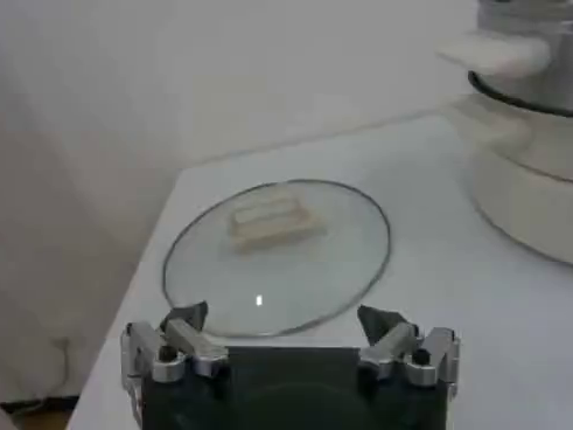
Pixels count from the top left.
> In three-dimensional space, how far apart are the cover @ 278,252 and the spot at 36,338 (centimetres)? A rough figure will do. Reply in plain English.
My estimate is 100 cm.
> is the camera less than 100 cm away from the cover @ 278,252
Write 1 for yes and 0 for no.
1
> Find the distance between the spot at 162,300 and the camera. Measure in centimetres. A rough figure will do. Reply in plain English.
Roughly 44 cm from the viewpoint.
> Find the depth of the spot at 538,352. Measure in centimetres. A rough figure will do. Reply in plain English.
About 30 cm from the camera.
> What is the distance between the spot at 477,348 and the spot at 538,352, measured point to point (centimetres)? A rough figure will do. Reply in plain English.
Straight line: 4 cm.
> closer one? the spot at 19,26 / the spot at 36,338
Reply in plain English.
The spot at 19,26, it seems.
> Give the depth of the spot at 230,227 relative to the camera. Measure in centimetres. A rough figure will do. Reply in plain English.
It's 47 cm away.
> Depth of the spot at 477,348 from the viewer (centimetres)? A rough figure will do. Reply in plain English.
Around 32 cm.
